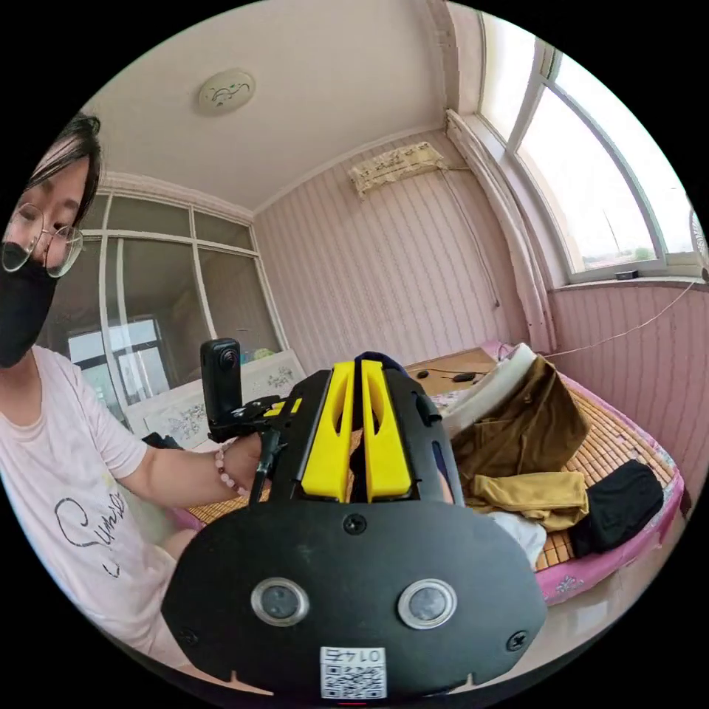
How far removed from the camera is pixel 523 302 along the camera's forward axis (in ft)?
4.903

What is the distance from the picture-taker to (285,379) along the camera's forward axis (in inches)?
87.69

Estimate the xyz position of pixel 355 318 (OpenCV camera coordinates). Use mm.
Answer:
(-12, -483, 2249)

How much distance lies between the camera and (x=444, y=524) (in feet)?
0.138

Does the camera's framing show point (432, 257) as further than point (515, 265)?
Yes

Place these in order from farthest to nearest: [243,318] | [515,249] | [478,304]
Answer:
[243,318] → [478,304] → [515,249]

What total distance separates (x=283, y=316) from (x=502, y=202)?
2.700m

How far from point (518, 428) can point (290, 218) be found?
295.6 cm

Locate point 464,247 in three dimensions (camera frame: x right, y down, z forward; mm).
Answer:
(1060, -1131, 1694)

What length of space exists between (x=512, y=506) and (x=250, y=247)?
10.808ft

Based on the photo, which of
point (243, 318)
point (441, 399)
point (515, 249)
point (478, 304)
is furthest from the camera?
point (243, 318)

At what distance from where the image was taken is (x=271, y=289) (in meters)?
2.497

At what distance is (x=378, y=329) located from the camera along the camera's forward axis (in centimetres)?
219.8

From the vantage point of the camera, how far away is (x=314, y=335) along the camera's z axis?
2449 millimetres

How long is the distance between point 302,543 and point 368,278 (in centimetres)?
226.3

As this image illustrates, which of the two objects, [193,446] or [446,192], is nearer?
[193,446]

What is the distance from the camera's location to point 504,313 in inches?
67.78

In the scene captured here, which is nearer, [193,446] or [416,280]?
[193,446]

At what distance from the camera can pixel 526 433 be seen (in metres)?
0.346

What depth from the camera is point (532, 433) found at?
13.47 inches

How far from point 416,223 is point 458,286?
77.5cm

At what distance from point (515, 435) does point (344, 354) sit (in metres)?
2.094

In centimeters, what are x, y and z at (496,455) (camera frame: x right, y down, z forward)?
(30.1, 19.8, 36.1)
